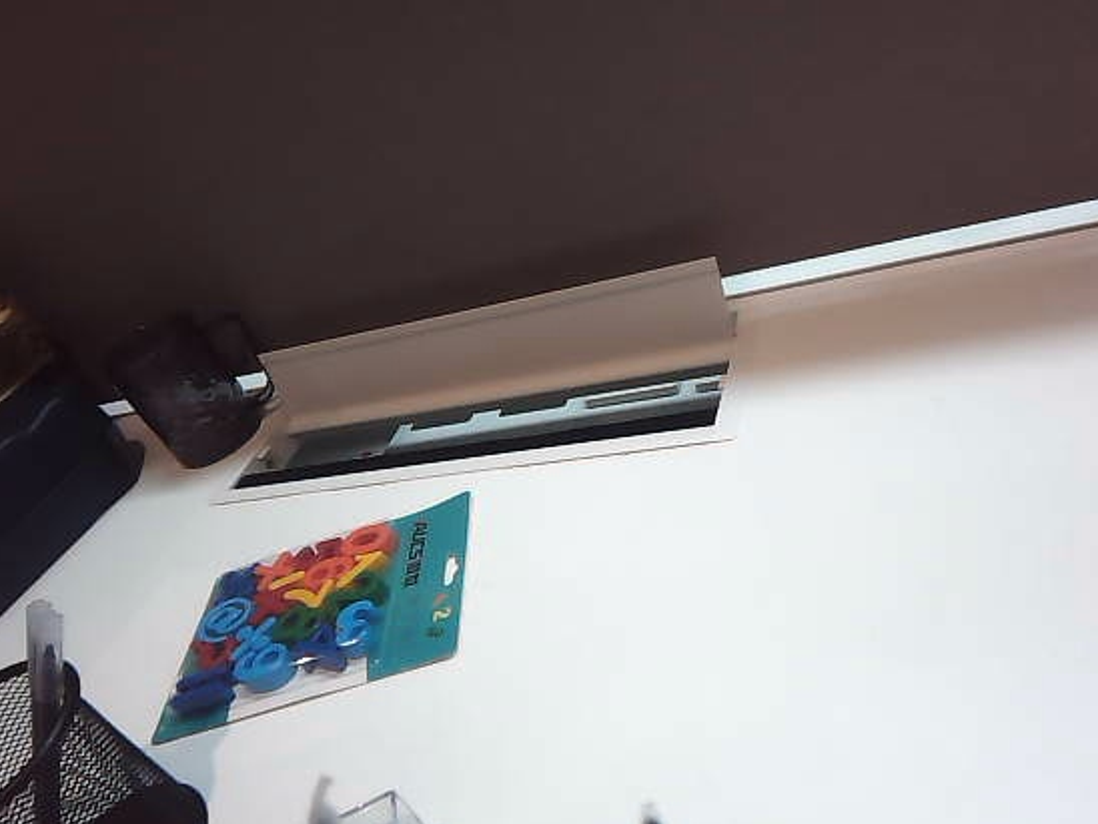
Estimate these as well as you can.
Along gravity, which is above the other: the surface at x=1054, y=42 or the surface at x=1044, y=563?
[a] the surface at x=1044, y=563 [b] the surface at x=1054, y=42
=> [b]
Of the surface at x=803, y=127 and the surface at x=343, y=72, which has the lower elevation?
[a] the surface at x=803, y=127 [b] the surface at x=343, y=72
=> [a]
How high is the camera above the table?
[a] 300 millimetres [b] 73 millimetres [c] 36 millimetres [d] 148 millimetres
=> [a]
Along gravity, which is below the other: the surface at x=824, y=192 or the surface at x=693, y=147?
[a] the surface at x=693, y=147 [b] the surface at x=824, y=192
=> [b]
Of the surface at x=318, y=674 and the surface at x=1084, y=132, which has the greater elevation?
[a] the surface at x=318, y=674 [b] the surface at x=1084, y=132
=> [b]
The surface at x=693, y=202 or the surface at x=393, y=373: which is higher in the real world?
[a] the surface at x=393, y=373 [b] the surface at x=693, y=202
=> [b]
